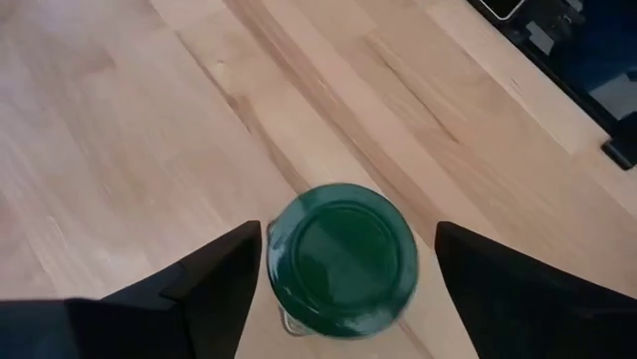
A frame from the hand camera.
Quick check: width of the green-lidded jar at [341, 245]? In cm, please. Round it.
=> 4cm
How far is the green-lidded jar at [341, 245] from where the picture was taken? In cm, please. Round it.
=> 9cm
